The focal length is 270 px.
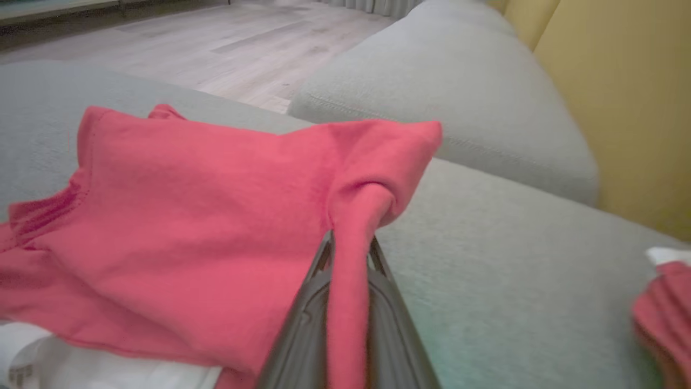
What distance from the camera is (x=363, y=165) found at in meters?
0.101

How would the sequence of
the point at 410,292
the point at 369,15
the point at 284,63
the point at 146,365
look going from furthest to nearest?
the point at 369,15
the point at 284,63
the point at 410,292
the point at 146,365

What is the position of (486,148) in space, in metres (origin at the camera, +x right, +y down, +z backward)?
(0.214, -0.102, -0.402)

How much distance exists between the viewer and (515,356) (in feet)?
0.453

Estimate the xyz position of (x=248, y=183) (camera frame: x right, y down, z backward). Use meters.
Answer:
(-0.044, -0.014, -0.121)

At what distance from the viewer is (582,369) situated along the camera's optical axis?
0.139m

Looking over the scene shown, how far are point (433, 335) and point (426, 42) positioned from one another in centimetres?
77.8

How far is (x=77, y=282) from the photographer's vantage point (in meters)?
0.112

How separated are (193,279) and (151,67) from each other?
1.578 meters

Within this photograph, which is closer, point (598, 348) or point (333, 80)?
point (598, 348)

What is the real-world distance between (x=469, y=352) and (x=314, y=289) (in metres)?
0.108

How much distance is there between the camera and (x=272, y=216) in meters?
0.115

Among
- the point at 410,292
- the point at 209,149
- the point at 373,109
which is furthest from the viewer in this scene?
the point at 373,109

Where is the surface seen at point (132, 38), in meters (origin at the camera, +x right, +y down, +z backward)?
(-1.228, -1.020, -1.468)

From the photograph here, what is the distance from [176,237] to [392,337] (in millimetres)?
98

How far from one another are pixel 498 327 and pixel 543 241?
10.5cm

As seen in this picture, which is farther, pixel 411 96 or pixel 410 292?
pixel 411 96

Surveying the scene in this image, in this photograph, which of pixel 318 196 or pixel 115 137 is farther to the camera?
pixel 115 137

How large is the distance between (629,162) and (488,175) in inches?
13.44

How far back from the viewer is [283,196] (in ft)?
0.390

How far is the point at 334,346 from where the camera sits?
0.064 m

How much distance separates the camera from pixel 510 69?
650 millimetres

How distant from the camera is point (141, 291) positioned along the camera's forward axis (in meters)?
0.100
